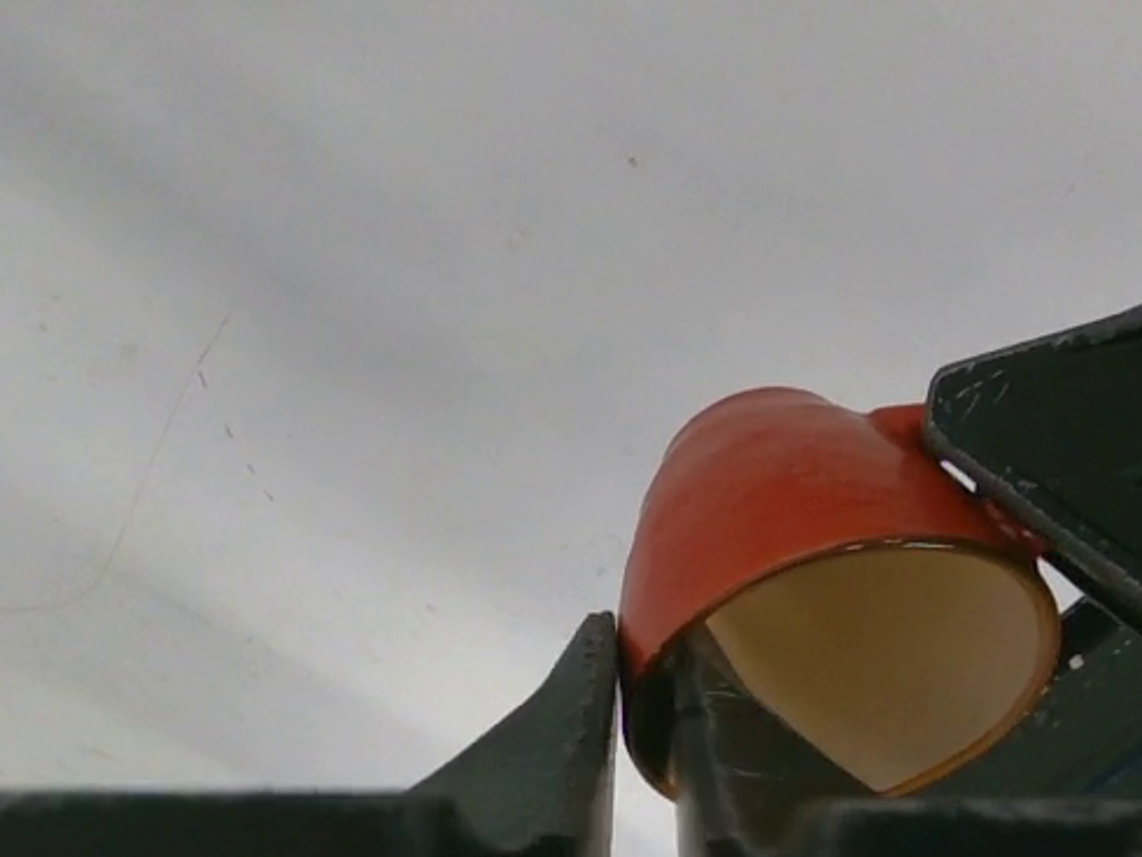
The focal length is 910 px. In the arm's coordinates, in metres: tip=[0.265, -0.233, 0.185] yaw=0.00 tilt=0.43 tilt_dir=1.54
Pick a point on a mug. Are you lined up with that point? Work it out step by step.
Mug: at (779, 487)
Going straight down, the gripper lands at: (646, 634)
Error right in the image ≈ 0.018 m
Error up in the image ≈ 0.033 m
Image right, in the arm's axes = (cos(yaw), sin(yaw)) = (cos(0.00), sin(0.00)) = (1.000, 0.000)
Image up, in the arm's axes = (-sin(yaw), cos(yaw)) = (0.000, 1.000)
Move = error right × image right + error up × image up = 0.018 × (1.000, 0.000) + 0.033 × (0.000, 1.000) = (0.018, 0.033) m
Target = tip + move = (0.265, -0.233) + (0.018, 0.033) = (0.283, -0.200) m
Distance to move = √(0.018² + 0.033²) = 0.038 m
Lined up (within 0.02 m)? 0.038 ≥ 0.02, so no
